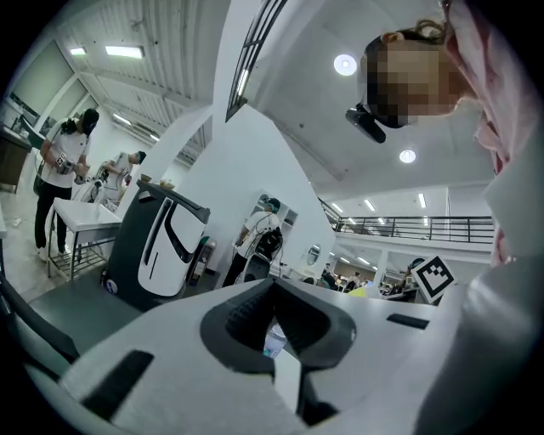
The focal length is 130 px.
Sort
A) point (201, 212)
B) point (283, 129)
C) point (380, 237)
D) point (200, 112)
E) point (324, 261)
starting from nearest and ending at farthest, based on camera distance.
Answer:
1. point (201, 212)
2. point (200, 112)
3. point (324, 261)
4. point (380, 237)
5. point (283, 129)

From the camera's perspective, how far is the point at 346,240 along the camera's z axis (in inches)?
197.38

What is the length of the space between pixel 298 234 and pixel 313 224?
0.503 metres

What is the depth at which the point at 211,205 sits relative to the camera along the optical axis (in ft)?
7.051

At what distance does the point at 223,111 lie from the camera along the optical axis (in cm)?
179.2

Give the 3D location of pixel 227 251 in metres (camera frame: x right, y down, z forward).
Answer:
(-0.817, 0.642, 2.246)

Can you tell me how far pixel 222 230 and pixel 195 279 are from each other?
0.970 metres

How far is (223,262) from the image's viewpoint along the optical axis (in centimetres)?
222.0

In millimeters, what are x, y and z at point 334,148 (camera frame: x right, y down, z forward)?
(2816, -3067, 5049)

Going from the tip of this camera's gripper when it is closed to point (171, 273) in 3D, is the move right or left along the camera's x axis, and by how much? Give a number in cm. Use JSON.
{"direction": "left", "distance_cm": 80.3}

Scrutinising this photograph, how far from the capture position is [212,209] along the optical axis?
2160mm

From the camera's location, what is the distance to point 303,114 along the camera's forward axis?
4228mm

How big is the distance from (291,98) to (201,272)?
5.919 metres

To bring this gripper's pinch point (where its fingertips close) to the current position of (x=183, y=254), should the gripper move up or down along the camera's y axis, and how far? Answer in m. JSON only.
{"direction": "down", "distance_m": 0.255}

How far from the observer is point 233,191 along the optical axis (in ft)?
7.570

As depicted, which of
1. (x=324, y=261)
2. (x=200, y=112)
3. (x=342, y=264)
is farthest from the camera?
(x=342, y=264)

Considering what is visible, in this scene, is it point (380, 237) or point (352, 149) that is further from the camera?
point (352, 149)

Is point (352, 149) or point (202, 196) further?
point (352, 149)

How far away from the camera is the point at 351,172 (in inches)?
228.19

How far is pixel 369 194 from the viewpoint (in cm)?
552.8

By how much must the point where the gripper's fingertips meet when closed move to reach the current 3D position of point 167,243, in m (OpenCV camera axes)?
(-0.791, 0.150, 0.683)

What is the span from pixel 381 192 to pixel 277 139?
566.9cm

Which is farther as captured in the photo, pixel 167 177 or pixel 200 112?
pixel 167 177

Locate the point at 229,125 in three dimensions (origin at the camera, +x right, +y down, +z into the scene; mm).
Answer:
(-897, -1912, 2289)

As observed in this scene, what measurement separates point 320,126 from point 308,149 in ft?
4.752

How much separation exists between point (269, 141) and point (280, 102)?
10.757 ft

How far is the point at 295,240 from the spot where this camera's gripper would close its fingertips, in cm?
281.2
